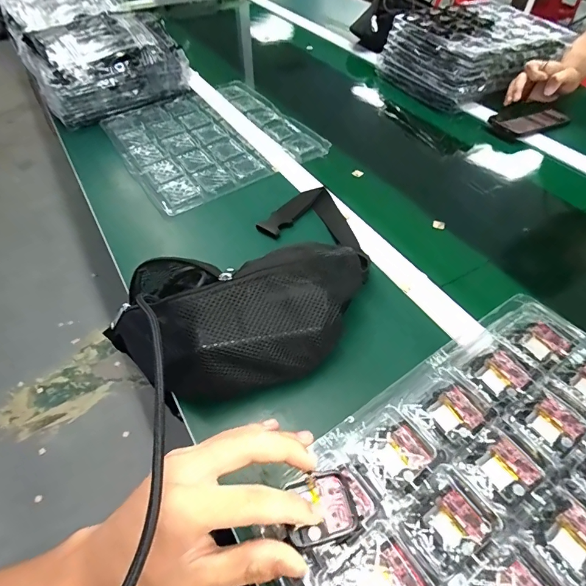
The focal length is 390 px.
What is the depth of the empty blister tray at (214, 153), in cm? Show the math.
Edges: (149, 196), (314, 131)
Physical span ≈ 33.4 cm
Apparent span = √((314 − 149)² + (196 − 131)²) = 177 px
Distance = focal length × physical span / apparent span = 390 × 33.4 / 177 = 73.6 cm
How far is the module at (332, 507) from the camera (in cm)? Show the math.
Edges: (321, 472), (321, 545)
Physical span ≈ 4.4 cm
Apparent span = 545 − 472 = 73 px
Distance = focal length × physical span / apparent span = 390 × 4.4 / 73 = 23.5 cm
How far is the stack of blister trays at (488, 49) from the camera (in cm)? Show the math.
Edges: (377, 67), (573, 40)
Physical span ≈ 44.6 cm
Apparent span = √((573 − 377)² + (67 − 40)²) = 198 px
Distance = focal length × physical span / apparent span = 390 × 44.6 / 198 = 87.8 cm
